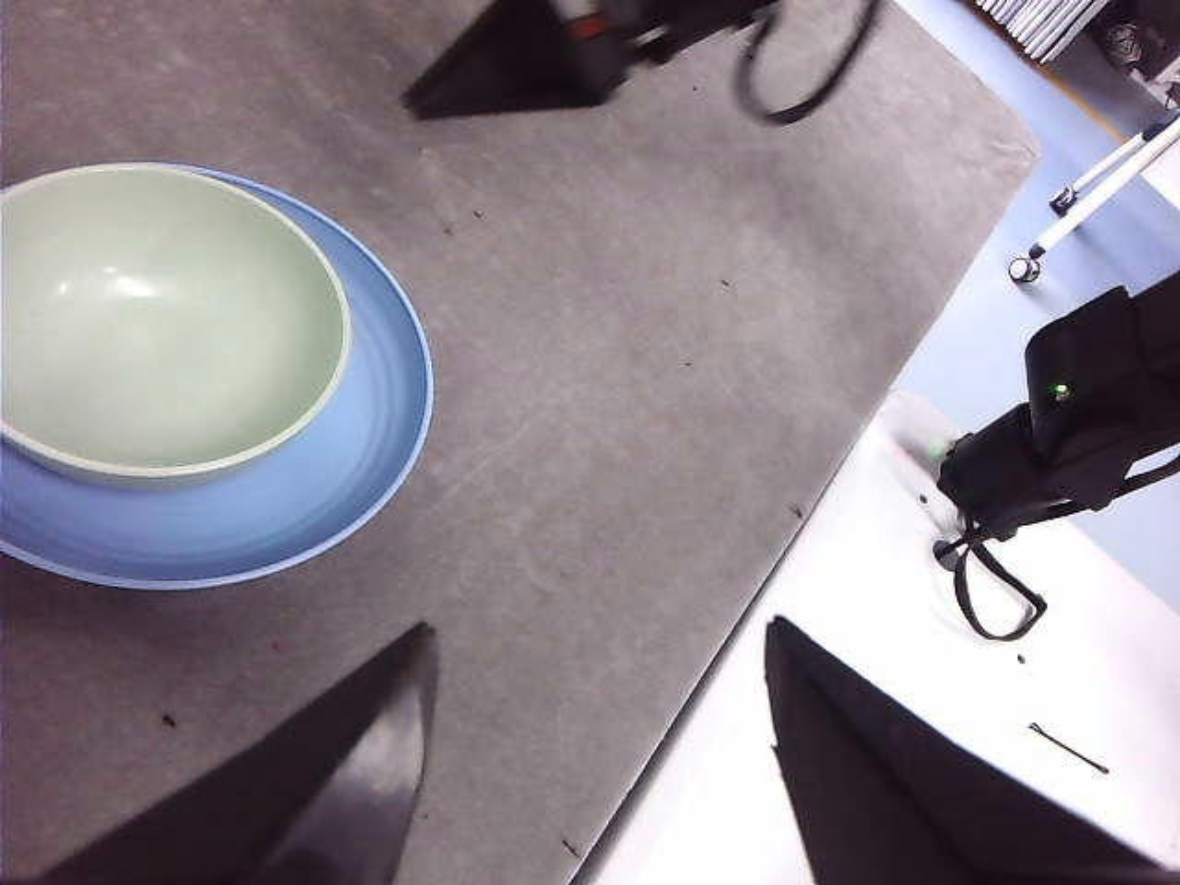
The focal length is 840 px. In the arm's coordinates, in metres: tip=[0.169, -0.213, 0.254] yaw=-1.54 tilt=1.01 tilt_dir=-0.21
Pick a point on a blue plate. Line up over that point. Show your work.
Blue plate: at (251, 524)
Spot straight below the gripper: (374, 877)
Offset right in the image: about -0.067 m
Offset up in the image: about 0.104 m
Image right, in the arm's axes = (cos(yaw), sin(yaw)) = (cos(-1.54), sin(-1.54)) = (0.031, -1.000)
Image up, in the arm's axes = (-sin(yaw), cos(yaw)) = (1.000, 0.031)
Move = offset right * image right + offset up * image up = -0.067 * (0.031, -1.000) + 0.104 * (1.000, 0.031) = (0.102, 0.070) m
Goal = tip + move = (0.169, -0.213) + (0.102, 0.070) = (0.271, -0.143) m
Distance to move = sqrt(0.102^2 + 0.070^2) = 0.124 m
Lined up to begin with (within 0.02 m)? 0.124 >= 0.02, so no
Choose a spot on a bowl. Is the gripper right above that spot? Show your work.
Bowl: at (177, 330)
Spot straight below the gripper: (374, 877)
Offset right in the image: about -0.111 m
Offset up in the image: about 0.182 m
Image right, in the arm's axes = (cos(yaw), sin(yaw)) = (cos(-1.54), sin(-1.54)) = (0.031, -1.000)
Image up, in the arm's axes = (-sin(yaw), cos(yaw)) = (1.000, 0.031)
Move = offset right * image right + offset up * image up = -0.111 * (0.031, -1.000) + 0.182 * (1.000, 0.031) = (0.179, 0.117) m
Goal = tip + move = (0.169, -0.213) + (0.179, 0.117) = (0.348, -0.096) m
Distance to move = sqrt(0.179^2 + 0.117^2) = 0.214 m
Lined up (within 0.02 m)? 0.214 >= 0.02, so no
